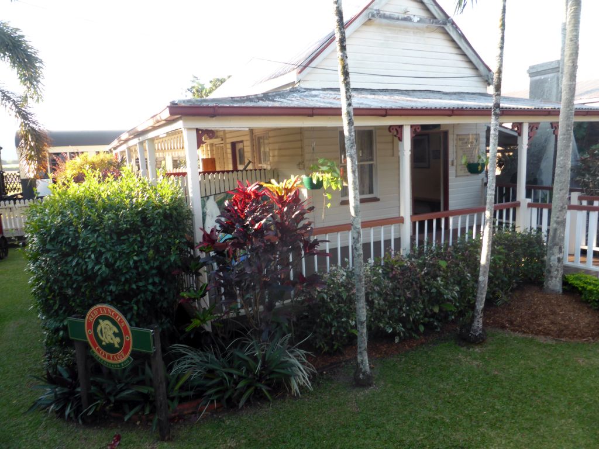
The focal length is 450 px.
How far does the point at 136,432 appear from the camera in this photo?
167 inches

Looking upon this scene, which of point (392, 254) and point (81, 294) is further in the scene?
point (392, 254)

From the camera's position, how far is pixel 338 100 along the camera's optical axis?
24.1 feet

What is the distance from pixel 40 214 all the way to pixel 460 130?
8563 millimetres

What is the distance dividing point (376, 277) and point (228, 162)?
8487 mm

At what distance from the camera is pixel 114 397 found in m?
4.45

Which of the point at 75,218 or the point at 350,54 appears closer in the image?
the point at 75,218

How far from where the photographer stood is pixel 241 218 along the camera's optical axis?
4844 mm

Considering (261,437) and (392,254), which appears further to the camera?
(392,254)

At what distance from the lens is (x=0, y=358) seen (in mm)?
6055

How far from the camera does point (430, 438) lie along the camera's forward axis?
3896mm

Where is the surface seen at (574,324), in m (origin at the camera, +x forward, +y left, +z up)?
(5.89, -3.59, -1.31)

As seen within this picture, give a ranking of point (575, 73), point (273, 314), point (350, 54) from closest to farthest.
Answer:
point (273, 314) < point (575, 73) < point (350, 54)

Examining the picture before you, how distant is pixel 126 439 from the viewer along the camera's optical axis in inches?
162

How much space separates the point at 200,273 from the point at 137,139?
5158 mm

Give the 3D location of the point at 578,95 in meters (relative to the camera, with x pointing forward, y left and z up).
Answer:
(15.99, -9.90, 4.60)

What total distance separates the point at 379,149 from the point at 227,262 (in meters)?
5.34

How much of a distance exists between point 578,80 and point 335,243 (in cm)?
1678

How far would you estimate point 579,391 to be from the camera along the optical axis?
448cm

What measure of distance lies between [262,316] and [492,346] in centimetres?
289

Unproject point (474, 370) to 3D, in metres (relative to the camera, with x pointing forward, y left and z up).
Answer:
(5.02, -1.95, -1.63)

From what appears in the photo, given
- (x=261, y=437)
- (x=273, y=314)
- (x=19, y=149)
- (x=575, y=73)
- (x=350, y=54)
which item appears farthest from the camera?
(x=19, y=149)

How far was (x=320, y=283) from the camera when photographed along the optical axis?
498 centimetres
